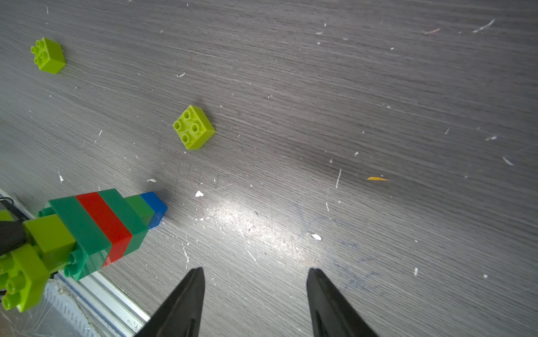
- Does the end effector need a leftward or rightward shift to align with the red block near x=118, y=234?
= left
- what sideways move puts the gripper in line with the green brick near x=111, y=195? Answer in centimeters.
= 16 to the left
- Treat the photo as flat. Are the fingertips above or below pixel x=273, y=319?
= Above
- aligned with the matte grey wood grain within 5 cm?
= No
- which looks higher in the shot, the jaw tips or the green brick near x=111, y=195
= The green brick near x=111, y=195
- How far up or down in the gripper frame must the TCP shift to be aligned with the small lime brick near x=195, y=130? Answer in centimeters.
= 3 up
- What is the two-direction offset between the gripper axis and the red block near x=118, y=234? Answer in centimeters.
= 14 to the left and 4 down
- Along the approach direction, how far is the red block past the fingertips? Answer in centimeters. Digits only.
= 7
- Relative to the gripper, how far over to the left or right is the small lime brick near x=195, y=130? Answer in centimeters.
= 7 to the left
